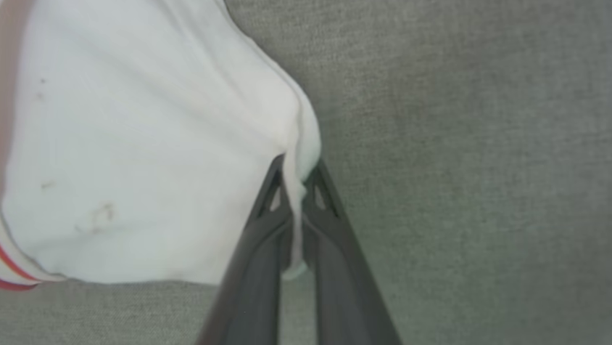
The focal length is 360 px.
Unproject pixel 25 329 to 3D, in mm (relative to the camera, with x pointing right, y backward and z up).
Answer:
(-126, -156, -71)

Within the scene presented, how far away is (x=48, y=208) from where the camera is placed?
13.0cm

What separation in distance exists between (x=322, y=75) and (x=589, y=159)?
97 millimetres

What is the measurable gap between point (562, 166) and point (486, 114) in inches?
1.23

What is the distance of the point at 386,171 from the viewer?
0.131 metres

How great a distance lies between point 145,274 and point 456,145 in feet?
0.409

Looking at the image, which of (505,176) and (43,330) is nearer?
(505,176)

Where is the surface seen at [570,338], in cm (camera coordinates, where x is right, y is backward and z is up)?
(9.7, -13.4, -6.1)

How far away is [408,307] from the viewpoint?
13.8cm

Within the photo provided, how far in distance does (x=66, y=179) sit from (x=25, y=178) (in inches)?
0.71

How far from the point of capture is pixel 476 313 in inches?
5.33

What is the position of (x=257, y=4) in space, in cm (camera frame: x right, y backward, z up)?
(-1.8, -12.3, 6.0)

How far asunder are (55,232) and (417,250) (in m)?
0.136

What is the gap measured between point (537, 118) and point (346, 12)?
7.6 centimetres

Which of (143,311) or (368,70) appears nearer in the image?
(368,70)

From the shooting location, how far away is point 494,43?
11.8cm

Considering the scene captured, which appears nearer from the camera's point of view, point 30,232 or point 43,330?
point 30,232

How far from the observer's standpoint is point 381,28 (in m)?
0.120

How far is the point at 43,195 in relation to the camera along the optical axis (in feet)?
0.426

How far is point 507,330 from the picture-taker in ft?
0.445

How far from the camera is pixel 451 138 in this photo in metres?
0.126
